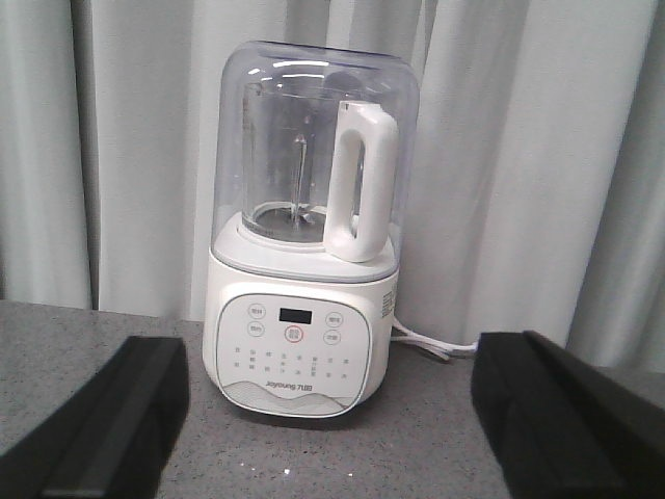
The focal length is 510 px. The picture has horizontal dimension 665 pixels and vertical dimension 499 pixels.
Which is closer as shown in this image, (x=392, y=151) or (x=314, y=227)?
(x=392, y=151)

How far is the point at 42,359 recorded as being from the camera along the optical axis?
0.596 metres

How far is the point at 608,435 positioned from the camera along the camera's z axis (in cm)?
7.7

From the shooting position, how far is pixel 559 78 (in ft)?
1.984

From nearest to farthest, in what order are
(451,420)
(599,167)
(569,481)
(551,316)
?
(569,481)
(451,420)
(599,167)
(551,316)

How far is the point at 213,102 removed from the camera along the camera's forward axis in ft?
2.004

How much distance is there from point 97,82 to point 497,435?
0.621m

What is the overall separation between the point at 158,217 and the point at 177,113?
134 mm

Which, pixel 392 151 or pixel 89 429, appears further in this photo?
pixel 392 151

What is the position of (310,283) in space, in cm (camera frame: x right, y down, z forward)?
(-2.1, 4.7, 47.5)

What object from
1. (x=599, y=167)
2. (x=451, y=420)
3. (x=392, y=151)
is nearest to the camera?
(x=392, y=151)

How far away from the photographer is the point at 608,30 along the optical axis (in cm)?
57.3

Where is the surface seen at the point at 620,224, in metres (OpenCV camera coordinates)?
(0.359, -0.011, 0.653)

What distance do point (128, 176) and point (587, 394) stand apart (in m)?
0.636

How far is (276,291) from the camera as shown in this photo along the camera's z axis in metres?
0.473

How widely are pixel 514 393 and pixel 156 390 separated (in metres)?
0.061

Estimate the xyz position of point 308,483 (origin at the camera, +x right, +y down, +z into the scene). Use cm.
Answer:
(-2.3, 22.5, 46.5)

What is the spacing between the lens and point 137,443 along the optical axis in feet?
0.261

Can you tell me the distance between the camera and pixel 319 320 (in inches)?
18.90

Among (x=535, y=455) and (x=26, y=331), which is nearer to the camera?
(x=535, y=455)

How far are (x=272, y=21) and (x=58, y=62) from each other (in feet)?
0.837

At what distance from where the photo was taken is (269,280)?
47.6 cm

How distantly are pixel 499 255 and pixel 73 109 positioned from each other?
55.7cm
